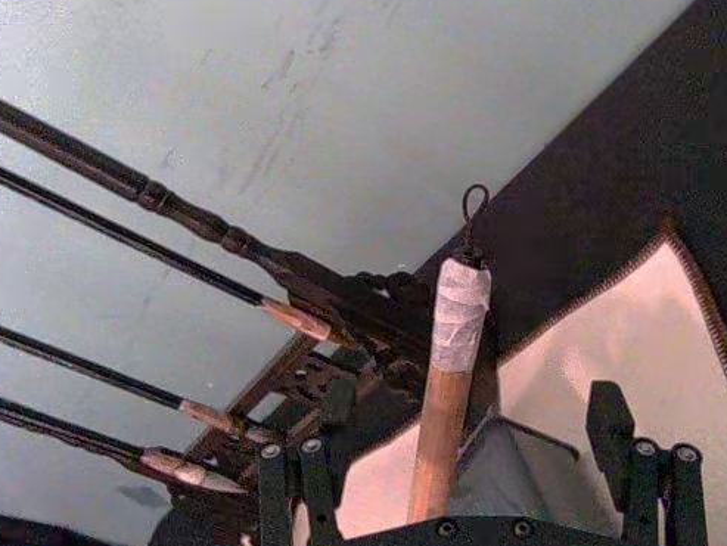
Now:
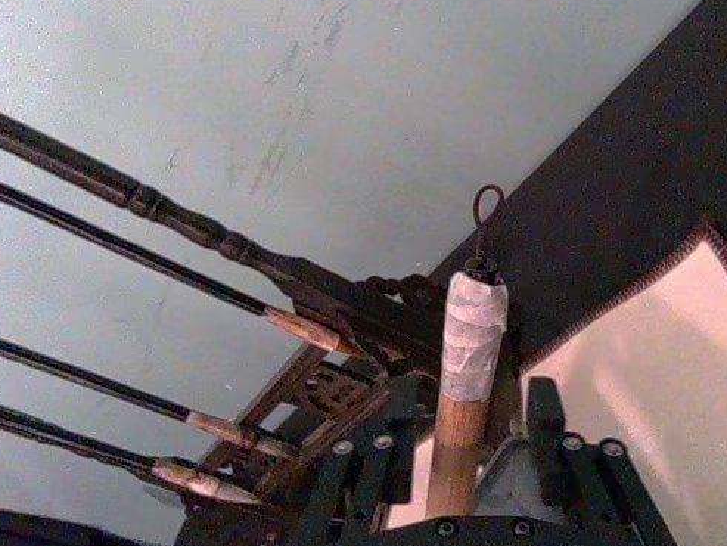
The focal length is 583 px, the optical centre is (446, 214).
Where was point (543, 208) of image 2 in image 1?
[522, 213]
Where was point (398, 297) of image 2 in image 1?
[385, 292]
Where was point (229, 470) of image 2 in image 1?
[213, 461]
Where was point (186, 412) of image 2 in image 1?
[179, 400]
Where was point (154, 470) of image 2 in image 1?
[143, 458]
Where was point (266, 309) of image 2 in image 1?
[262, 299]
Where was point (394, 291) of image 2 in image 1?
[381, 286]
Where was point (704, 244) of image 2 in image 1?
[665, 245]
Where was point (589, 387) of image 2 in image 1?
[561, 377]
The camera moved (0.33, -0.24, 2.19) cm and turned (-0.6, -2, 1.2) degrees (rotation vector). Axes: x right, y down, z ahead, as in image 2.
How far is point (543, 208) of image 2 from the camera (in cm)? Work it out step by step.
Match in image 1: (522, 213)
Lens distortion: small
Corrected for the turn = (522, 213) rotated by (0.6, 2, -1.2) degrees = (543, 205)
Parallax in y = 205 - 208 = -3 px, too small to triangulate
Estimated depth: about 37.7 cm
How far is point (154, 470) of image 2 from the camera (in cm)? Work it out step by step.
Match in image 1: (143, 458)
Lens distortion: small
Corrected for the turn = (143, 458) rotated by (0.6, 2, -1.2) degrees = (175, 453)
Parallax in x = 175 - 154 = 21 px
Pixels from centre = 175 - 446 = -271 px
Depth = (focal length * move right - pixels from centre * move ahead) / parallax = (583 * 0.33 - (-271) * 2.19) / 21 = (192.39 - (-593.49)) / 21 = 785.88 / 21 = 37.4 cm
